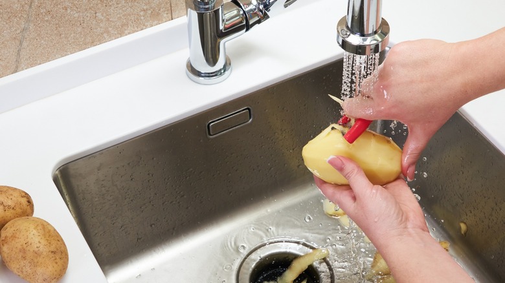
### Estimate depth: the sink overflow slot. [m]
1.096m

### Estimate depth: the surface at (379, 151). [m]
0.972m

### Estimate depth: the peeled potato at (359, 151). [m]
0.971m

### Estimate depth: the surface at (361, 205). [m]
0.931m

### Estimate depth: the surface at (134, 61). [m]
1.123m

